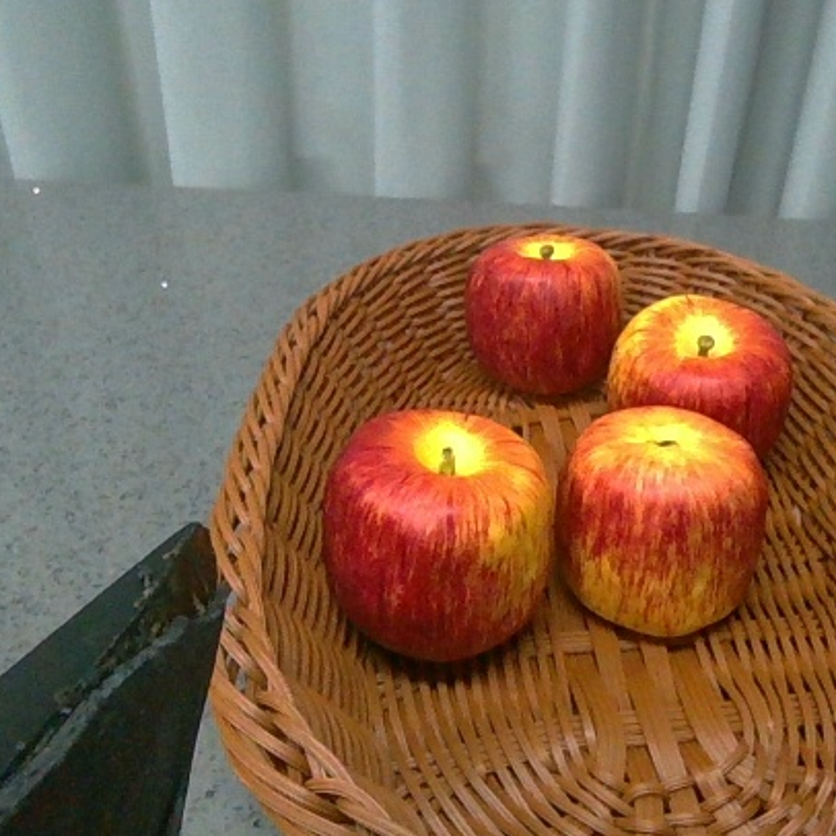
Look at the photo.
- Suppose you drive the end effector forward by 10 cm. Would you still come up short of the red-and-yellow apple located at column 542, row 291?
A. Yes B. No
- A. Yes
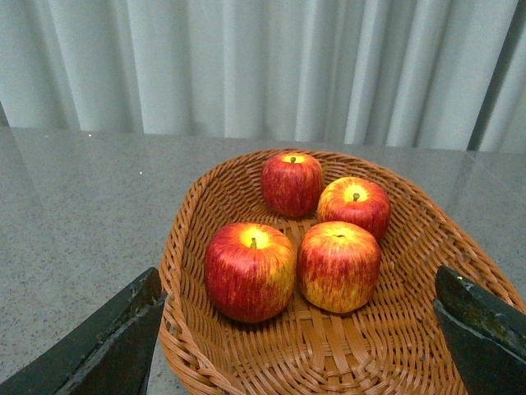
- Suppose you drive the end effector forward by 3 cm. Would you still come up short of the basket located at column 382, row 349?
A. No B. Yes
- B. Yes
